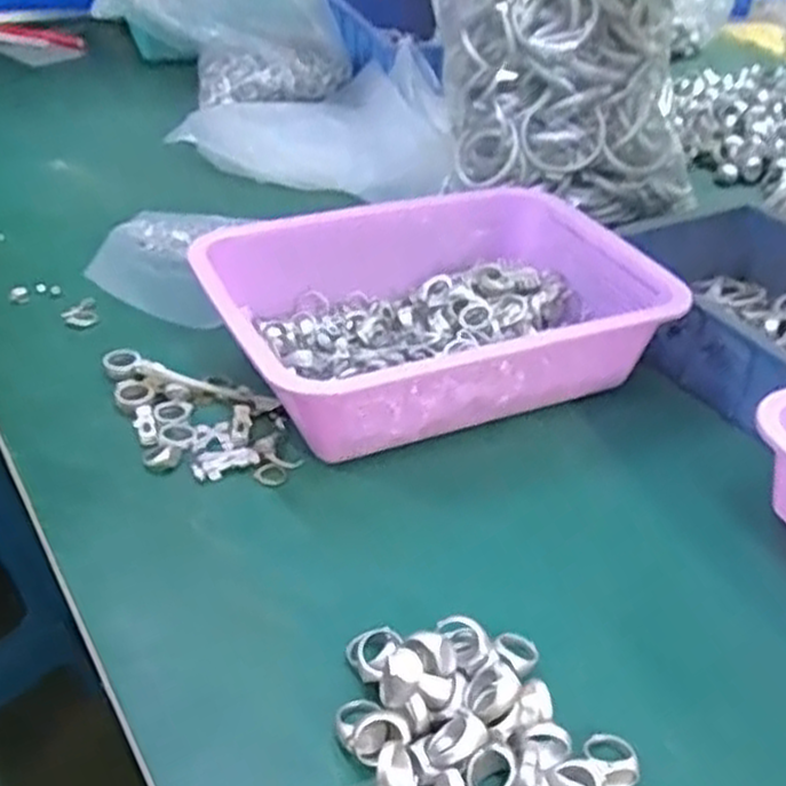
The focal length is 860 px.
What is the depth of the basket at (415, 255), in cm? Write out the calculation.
Edges: (253, 368), (655, 261)
Real size: about 30.1 cm
Apparent size = sqrt((655 - 253)^2 + (368 - 261)^2) = 416 px
Distance from the camera = focal length * real size / apparent size = 860 * 30.1 / 416 = 62.2 cm
